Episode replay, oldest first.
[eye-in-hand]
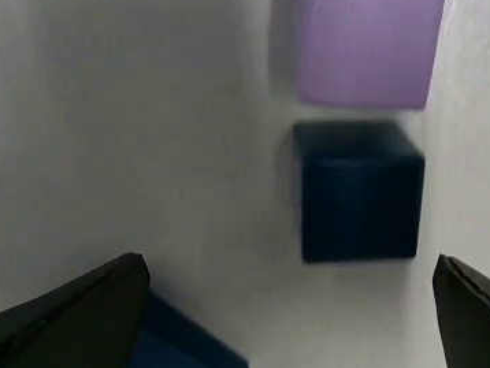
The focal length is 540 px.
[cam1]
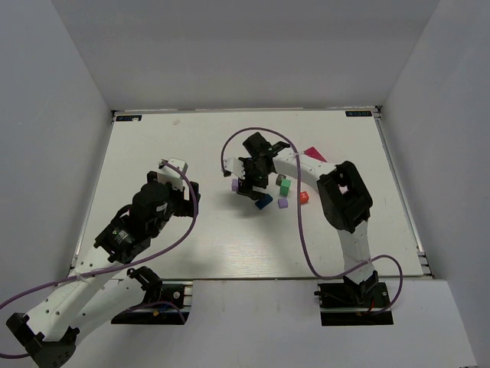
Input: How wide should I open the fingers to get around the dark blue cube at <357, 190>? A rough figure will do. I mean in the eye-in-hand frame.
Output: Approx. 0.03 m.
